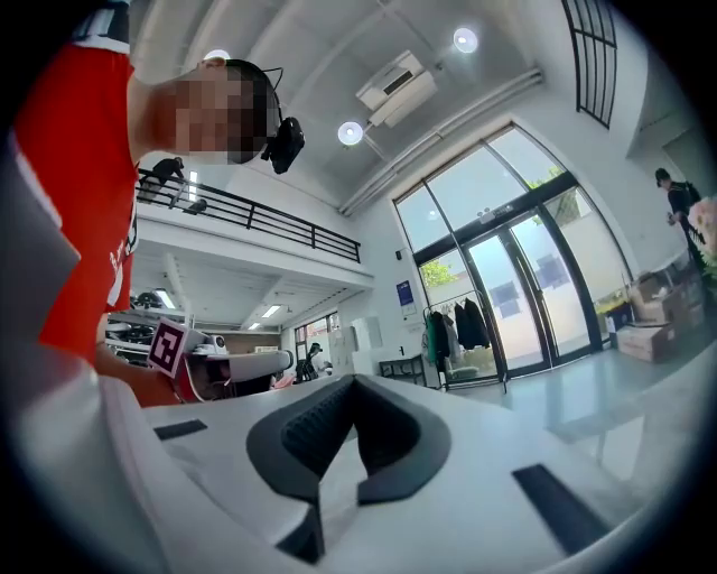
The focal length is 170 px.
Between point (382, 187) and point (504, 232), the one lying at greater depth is point (382, 187).
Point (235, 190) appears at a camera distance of 2.28 m.
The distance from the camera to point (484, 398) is 1.50 m.
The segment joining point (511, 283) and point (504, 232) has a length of 0.78 m.
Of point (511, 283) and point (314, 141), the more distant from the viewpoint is point (314, 141).
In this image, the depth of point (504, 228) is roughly 2.03 m.
